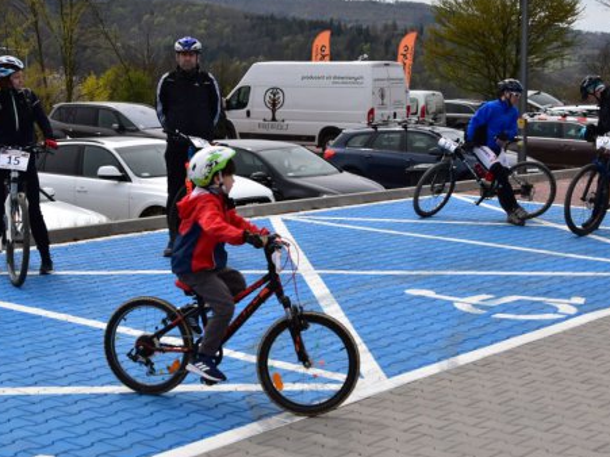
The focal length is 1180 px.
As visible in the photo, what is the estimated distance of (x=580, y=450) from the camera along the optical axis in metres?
5.92

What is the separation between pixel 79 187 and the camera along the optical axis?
49.6 ft

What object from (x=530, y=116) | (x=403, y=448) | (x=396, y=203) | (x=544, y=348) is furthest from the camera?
(x=530, y=116)

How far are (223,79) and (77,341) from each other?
6666 cm

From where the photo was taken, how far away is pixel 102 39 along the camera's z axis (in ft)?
173

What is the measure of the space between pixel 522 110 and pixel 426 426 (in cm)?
1731

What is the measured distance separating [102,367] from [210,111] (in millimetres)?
4064

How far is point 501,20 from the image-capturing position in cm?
5391

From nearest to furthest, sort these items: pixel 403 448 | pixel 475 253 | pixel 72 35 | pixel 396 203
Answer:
pixel 403 448
pixel 475 253
pixel 396 203
pixel 72 35

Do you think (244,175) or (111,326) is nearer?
(111,326)

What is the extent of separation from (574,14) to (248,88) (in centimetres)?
2579

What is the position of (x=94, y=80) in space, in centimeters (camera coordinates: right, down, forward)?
(-961, -674, 5346)

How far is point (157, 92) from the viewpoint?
11.0m

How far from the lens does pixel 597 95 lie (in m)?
13.2

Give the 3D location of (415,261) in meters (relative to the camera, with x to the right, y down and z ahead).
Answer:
(1.10, 0.33, 11.72)

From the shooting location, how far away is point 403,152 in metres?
19.8

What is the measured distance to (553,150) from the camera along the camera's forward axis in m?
26.6

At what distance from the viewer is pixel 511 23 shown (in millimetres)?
53978

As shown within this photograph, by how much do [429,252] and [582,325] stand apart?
351cm

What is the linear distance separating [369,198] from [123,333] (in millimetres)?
9916

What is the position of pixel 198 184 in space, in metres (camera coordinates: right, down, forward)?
(-0.59, -0.24, 6.53)

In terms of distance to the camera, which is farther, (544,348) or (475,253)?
(475,253)
